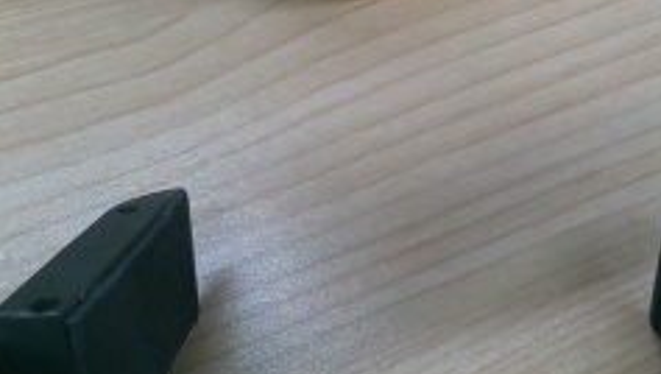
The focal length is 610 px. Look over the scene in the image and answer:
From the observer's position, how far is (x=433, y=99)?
0.406ft

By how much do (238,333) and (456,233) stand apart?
0.138 feet

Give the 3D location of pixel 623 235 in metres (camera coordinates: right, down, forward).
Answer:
(0.053, 0.009, 0.107)

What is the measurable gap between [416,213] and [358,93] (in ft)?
0.097

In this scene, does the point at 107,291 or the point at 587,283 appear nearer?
the point at 107,291

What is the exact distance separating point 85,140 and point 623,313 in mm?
105

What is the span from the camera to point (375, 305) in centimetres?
10.4

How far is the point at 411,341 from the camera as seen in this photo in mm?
100

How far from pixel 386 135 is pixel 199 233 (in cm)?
4.0

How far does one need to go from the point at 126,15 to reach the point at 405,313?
91 mm

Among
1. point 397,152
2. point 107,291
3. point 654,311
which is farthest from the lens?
point 397,152

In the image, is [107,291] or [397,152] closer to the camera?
[107,291]

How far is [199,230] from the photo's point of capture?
11.2cm

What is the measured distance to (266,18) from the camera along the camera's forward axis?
0.447 feet

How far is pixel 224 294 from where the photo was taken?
0.348 feet

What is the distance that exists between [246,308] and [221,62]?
0.055 m

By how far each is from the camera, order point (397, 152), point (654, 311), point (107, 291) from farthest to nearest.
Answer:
1. point (397, 152)
2. point (654, 311)
3. point (107, 291)

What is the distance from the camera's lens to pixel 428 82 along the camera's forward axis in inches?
4.96

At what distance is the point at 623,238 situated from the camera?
10.7 centimetres

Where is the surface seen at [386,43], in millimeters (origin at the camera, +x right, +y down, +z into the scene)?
(12, -31, 131)

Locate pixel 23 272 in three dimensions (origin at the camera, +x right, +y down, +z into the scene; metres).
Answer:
(-0.054, 0.015, 0.109)

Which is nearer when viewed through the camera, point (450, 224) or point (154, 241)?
point (154, 241)

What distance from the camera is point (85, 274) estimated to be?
0.220ft
